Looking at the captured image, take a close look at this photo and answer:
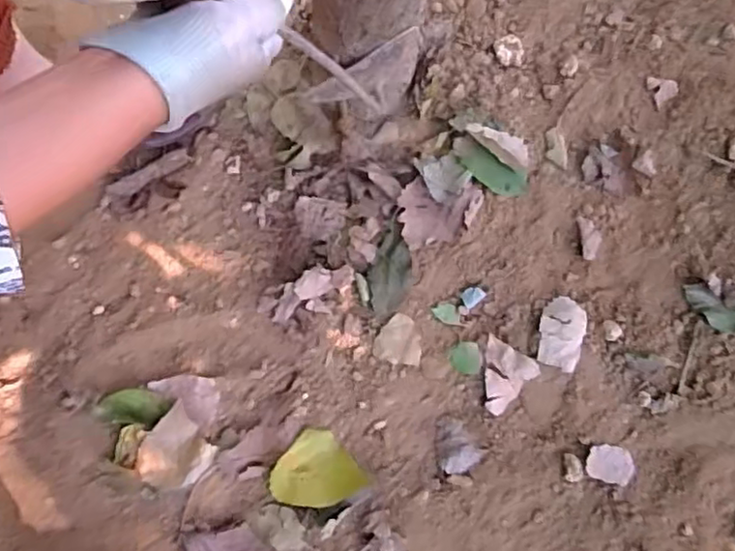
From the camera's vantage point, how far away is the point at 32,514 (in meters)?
0.55

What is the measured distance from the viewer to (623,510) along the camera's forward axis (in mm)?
599

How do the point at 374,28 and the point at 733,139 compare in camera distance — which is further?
the point at 733,139

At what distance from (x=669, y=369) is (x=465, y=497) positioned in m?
0.24

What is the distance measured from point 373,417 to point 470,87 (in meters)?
0.35

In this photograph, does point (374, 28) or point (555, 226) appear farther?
point (555, 226)

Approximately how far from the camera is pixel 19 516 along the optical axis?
553 mm

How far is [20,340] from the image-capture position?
0.59 meters

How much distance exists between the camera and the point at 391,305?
61.1 centimetres

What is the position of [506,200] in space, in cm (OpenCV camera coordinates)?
(13.9, -7.5, 65.1)

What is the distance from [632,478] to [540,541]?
0.11 m

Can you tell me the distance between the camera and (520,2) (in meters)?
0.71

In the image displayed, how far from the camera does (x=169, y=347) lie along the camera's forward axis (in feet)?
1.97

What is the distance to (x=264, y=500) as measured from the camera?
22.69 inches

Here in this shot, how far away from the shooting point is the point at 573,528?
1.951 ft

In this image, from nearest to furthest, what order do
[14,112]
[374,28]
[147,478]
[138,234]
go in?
[14,112] < [374,28] < [147,478] < [138,234]

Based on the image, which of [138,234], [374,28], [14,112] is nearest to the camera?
[14,112]

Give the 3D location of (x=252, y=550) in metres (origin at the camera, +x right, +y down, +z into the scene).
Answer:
(-0.100, 0.241, 0.570)

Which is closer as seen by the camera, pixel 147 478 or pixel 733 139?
pixel 147 478

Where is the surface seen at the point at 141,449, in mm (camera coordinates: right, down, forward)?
(-197, 152, 568)

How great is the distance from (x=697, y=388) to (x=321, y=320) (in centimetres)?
36.7

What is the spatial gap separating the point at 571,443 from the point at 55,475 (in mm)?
463

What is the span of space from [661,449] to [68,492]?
537mm
